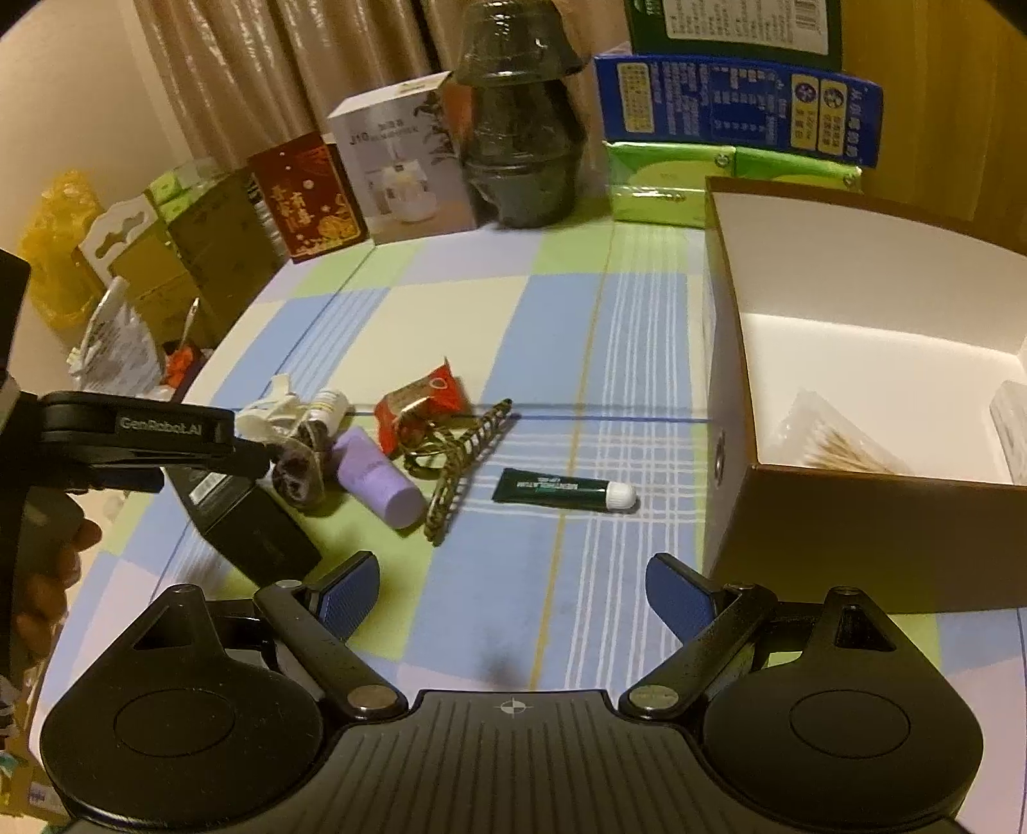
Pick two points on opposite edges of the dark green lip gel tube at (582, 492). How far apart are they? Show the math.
Real span ≈ 8.1 cm
Edges: (497, 485), (636, 497)
Span in the image = √((636 − 497)² + (497 − 485)²) = 140 px
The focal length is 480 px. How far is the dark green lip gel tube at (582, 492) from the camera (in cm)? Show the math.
Depth = focal length × real span / span in the image = 480 × 8.1 / 140 = 27.8 cm
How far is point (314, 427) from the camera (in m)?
0.29
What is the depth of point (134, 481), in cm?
21.7
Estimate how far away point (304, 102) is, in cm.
112.0
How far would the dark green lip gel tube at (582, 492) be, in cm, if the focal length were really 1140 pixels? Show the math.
Depth = focal length × real span / span in the image = 1140 × 8.1 / 140 = 66.0 cm
